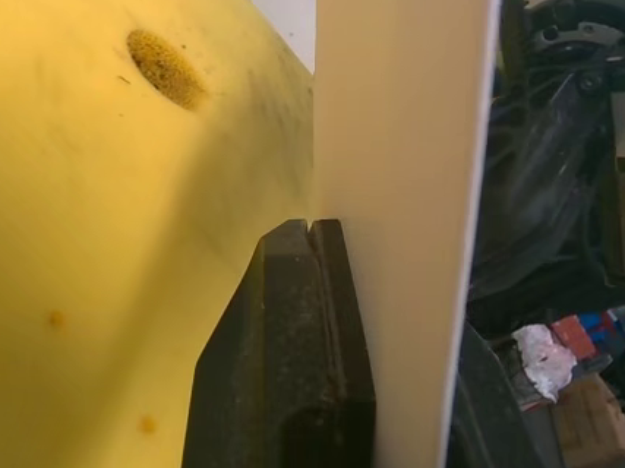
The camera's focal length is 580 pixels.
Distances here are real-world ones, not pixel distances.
What's the as-the-crow-flies distance from the spot at pixel [128, 221] to the spot at pixel [349, 335]?

Approximately 13.5 cm.

What's the as-the-crow-flies distance from the spot at pixel [167, 8] to the spot at pixel [109, 215]?

Approximately 14.0 cm.

What's the as-the-crow-flies distance from the spot at pixel [91, 255] to the spot at pixel [199, 15]?

Approximately 17.9 cm.

distance from camera to the spot at pixel [199, 15]?

Approximately 29.6 cm.

The spot at pixel [109, 215] and the spot at pixel [349, 335]: which of them is farther from the lens?

The spot at pixel [109, 215].

Range to the spot at pixel [167, 8]?

Approximately 27.0 cm.

